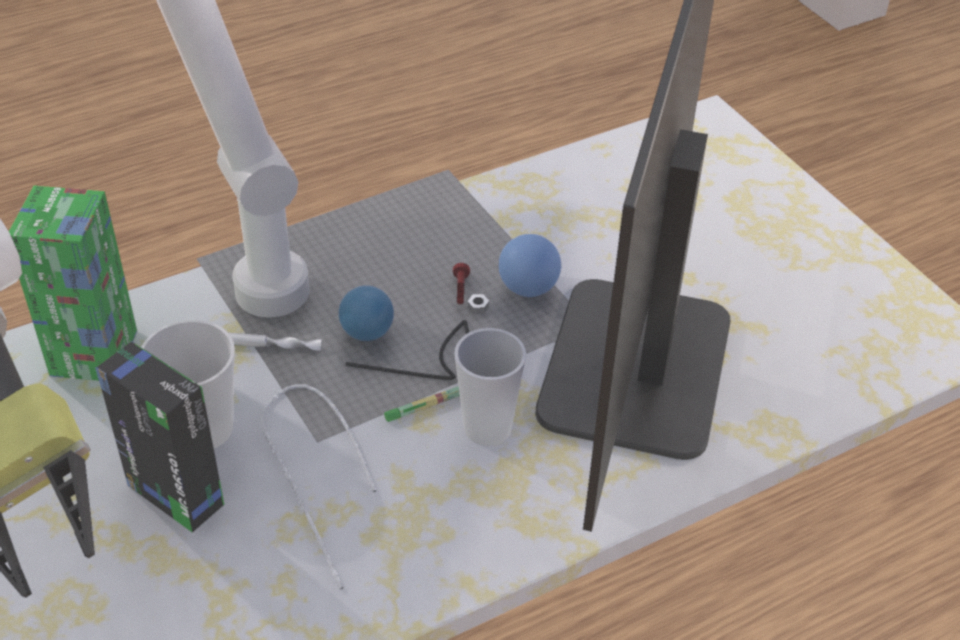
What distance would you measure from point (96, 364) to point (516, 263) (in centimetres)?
43.3

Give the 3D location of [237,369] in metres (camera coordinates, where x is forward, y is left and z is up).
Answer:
(1.324, 0.244, -0.050)

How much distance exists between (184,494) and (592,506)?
35.8cm

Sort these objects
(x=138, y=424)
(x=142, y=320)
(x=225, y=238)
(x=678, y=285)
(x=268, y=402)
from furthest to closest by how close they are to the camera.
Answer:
(x=225, y=238) → (x=142, y=320) → (x=268, y=402) → (x=678, y=285) → (x=138, y=424)

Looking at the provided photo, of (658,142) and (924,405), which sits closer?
(658,142)

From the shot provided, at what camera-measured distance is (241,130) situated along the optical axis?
1.217 m

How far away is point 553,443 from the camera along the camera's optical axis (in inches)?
49.75

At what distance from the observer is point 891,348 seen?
136.4 centimetres

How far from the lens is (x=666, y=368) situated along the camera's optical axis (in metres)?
1.323

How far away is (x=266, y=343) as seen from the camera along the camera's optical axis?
1.341 metres

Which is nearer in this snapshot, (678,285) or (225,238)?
(678,285)

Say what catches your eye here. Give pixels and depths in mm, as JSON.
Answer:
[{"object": "ball", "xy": [366, 313], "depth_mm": 1316}, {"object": "nut", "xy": [478, 300], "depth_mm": 1395}]

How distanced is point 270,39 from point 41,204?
6.150ft

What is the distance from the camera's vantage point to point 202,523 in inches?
46.73

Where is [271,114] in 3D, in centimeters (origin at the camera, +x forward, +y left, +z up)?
(280.3, 44.5, 43.8)

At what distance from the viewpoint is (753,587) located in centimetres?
197.8

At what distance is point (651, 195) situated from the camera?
3.195ft

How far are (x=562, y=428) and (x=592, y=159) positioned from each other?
1.433 ft
